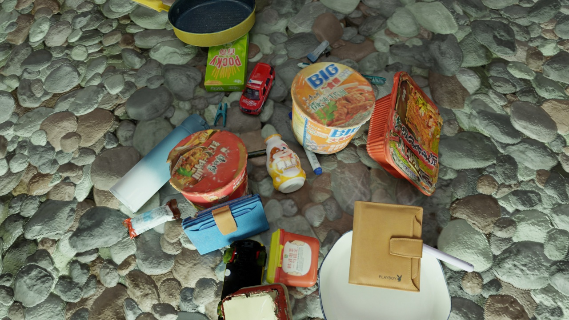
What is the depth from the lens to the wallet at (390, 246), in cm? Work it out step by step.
Edge pixels: (385, 203), (385, 288)
Real span across the line of sight ≈ 13.1 cm
Apparent span = 288 − 203 = 85 px
Focal length ≈ 410 px
Distance = focal length × real span / apparent span = 410 × 13.1 / 85 = 63.2 cm
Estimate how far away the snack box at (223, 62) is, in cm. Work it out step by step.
Edge pixels: (241, 37), (241, 91)
Real span across the line of sight ≈ 11.9 cm
Apparent span = 91 − 37 = 54 px
Distance = focal length × real span / apparent span = 410 × 11.9 / 54 = 90.4 cm
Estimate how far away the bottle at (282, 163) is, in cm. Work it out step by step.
Edge pixels: (271, 135), (294, 191)
Real span across the line of sight ≈ 11.3 cm
Apparent span = √((294 − 271)² + (191 − 135)²) = 61 px
Distance = focal length × real span / apparent span = 410 × 11.3 / 61 = 76.0 cm
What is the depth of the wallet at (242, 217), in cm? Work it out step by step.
Edge pixels: (188, 238), (264, 210)
Real span across the line of sight ≈ 13.6 cm
Apparent span = √((264 − 188)² + (238 − 210)²) = 81 px
Distance = focal length × real span / apparent span = 410 × 13.6 / 81 = 68.8 cm
